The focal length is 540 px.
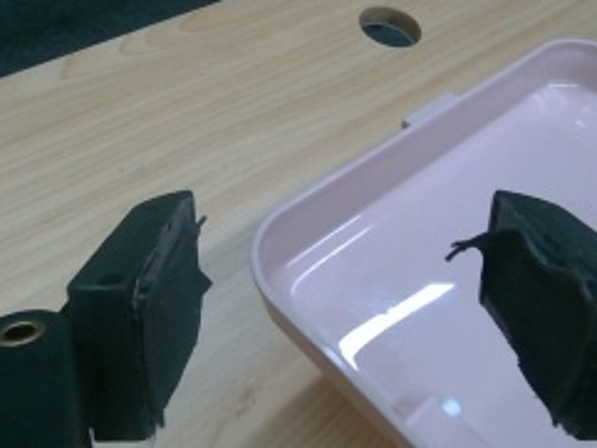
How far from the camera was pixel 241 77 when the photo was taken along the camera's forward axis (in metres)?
0.356

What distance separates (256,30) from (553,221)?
33.2cm

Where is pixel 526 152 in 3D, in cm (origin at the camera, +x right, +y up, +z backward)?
(10.3, 3.2, -24.2)

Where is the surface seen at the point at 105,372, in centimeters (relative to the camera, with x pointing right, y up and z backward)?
(-2.8, -2.1, -7.6)

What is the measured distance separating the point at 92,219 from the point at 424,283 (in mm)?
174

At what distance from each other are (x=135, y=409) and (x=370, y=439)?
0.185m

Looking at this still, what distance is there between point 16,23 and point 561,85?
4.381 ft

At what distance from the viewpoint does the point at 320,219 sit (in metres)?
0.196

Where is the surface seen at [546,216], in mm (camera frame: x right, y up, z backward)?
(43, 1, -94)

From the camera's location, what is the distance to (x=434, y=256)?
0.208 m

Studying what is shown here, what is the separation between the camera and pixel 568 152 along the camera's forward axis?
0.243 meters

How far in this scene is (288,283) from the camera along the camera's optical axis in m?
0.193

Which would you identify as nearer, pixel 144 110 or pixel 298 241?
pixel 298 241

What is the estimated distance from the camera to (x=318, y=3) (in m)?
0.415

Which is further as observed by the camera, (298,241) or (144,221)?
(298,241)

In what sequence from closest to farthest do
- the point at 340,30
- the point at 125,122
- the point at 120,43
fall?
the point at 125,122, the point at 120,43, the point at 340,30

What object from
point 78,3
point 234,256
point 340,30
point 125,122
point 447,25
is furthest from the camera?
point 78,3

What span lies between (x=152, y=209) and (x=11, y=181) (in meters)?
0.227

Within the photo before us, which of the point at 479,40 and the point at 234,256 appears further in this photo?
the point at 479,40

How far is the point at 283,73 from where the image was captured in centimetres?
36.5

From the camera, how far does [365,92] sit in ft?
1.207

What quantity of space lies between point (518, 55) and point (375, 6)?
0.119 metres

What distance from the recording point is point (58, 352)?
66 mm
